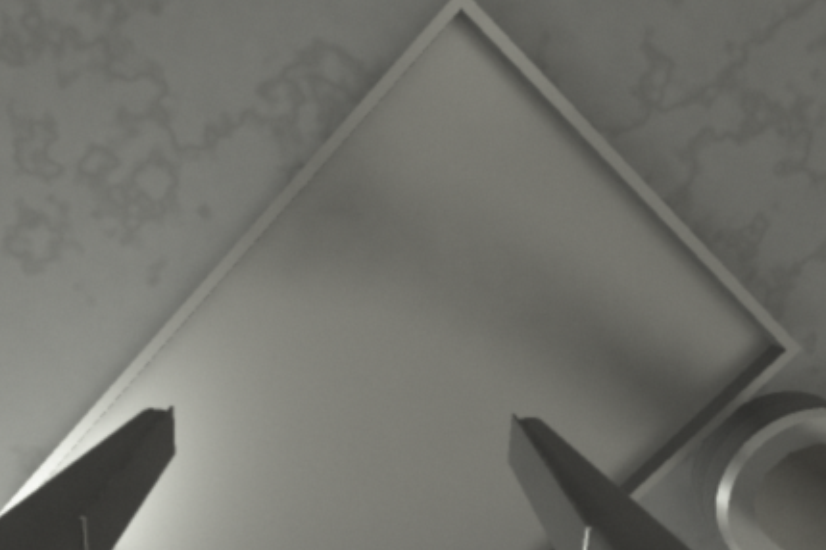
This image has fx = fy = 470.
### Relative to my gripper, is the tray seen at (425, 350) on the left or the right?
For the tray seen at (425, 350), it's right.

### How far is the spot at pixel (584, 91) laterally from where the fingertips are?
Just about 10.3 centimeters to the right.

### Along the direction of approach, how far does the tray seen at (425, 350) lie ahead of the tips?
10.2 centimeters forward.

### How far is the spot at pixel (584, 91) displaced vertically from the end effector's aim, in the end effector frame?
Target offset 9.9 centimeters up.

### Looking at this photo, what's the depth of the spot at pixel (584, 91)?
Its depth is about 20.4 centimeters.

